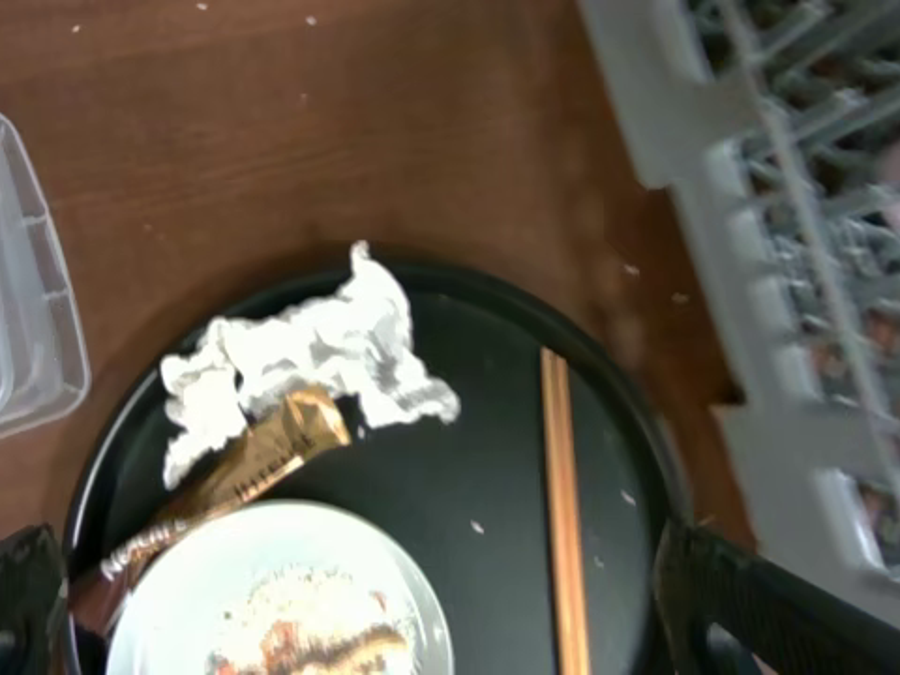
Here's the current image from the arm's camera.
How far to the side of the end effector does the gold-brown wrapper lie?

Maybe 3.6 cm to the left.

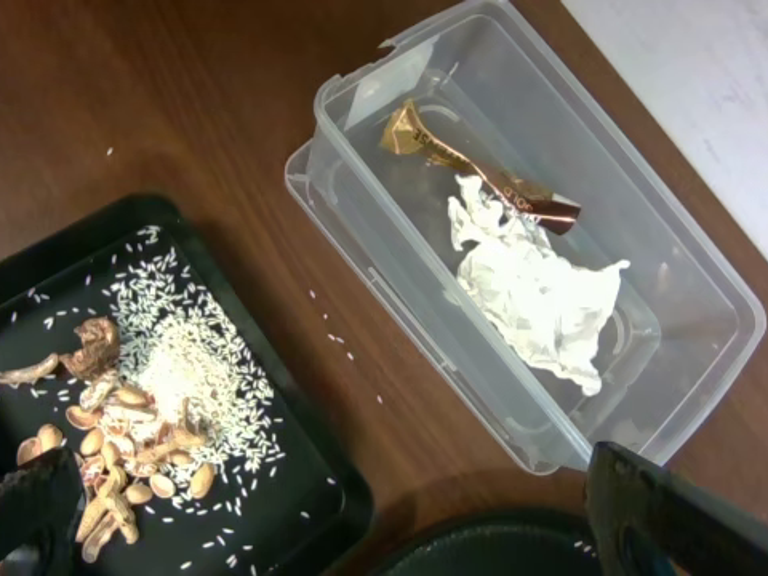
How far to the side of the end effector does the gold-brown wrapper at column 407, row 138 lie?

Maybe 5.5 cm to the right.

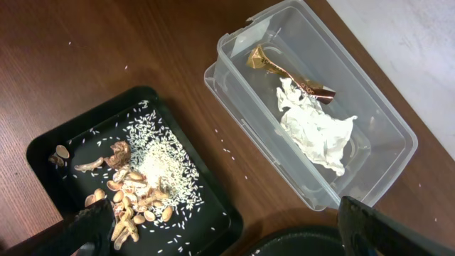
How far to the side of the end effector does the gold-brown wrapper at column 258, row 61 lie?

Maybe 5.5 cm to the right.

